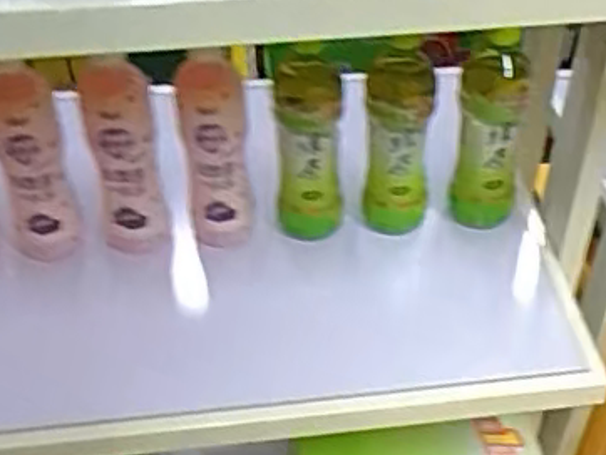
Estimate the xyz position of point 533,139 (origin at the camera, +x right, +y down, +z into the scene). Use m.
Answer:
(0.292, -0.111, 1.191)

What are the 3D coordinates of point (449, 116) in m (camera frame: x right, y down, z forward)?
(0.138, -0.104, 0.886)

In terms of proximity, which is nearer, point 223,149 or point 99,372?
point 223,149

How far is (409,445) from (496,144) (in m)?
0.317

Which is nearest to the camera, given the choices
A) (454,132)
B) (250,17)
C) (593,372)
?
(250,17)

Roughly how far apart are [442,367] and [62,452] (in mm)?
377

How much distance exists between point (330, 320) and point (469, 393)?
199 millimetres

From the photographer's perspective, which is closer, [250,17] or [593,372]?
[250,17]

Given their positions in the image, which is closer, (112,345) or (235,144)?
(235,144)

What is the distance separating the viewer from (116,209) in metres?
0.911

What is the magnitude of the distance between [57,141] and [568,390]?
501 mm

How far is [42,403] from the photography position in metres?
0.982

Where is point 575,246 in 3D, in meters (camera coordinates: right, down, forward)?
(0.310, 0.022, 1.063)

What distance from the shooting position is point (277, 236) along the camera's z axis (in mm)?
957

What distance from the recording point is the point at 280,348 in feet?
3.164

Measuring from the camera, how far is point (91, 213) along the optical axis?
0.911 m

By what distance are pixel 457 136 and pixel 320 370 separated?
272 millimetres

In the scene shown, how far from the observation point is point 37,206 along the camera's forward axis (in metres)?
0.890

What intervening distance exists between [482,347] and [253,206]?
270 mm

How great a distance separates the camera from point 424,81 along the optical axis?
89.5cm

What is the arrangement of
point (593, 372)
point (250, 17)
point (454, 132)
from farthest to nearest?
point (454, 132)
point (593, 372)
point (250, 17)

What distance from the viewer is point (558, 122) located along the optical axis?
118.3 centimetres

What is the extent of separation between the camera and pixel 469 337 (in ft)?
3.120
